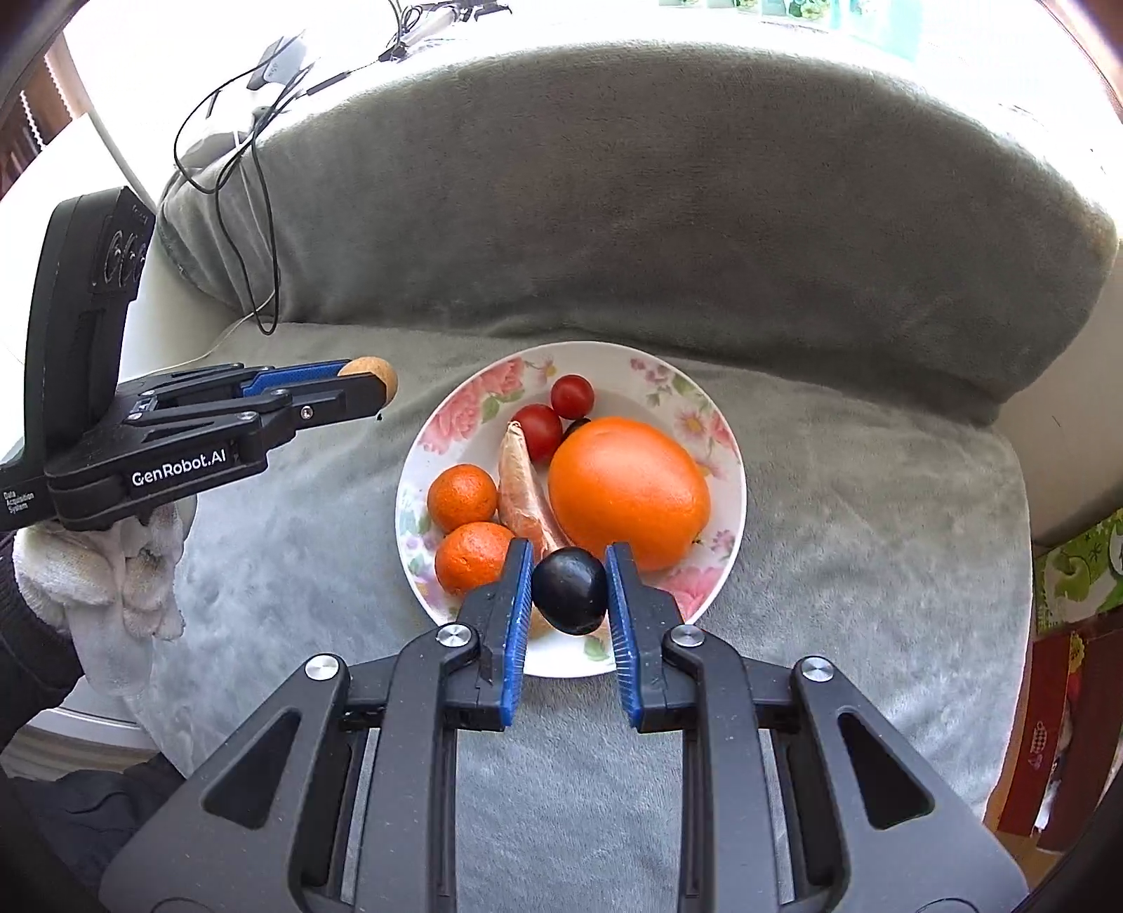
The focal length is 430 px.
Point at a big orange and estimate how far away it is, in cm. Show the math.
Position in the image: (622, 483)
Edge pixels: (554, 454), (700, 531)
Size in the image = sqrt((700 - 554)^2 + (531 - 454)^2) = 165 px
Physical size: about 7.2 cm
Distance = focal length * physical size / size in the image = 430 * 7.2 / 165 = 18.8 cm
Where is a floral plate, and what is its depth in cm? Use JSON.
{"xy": [637, 385], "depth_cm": 24.0}
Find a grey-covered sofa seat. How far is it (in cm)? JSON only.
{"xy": [863, 255], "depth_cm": 17.0}
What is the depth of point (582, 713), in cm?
18.2
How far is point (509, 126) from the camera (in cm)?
17.7
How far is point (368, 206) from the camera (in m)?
0.24
